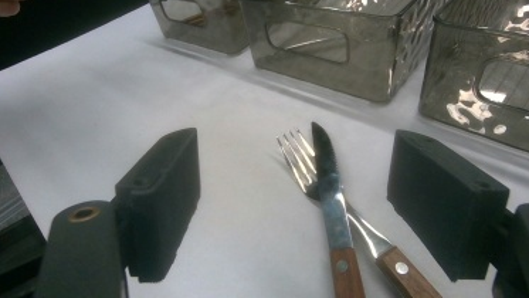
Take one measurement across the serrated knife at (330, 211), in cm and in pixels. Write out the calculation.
True size ≈ 1.3 cm
Endpoints: (322, 213), (345, 208)
Size in pixels = √((345 − 322)² + (213 − 208)²) = 24 px
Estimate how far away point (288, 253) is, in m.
0.179
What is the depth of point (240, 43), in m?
0.357
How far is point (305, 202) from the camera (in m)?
0.201
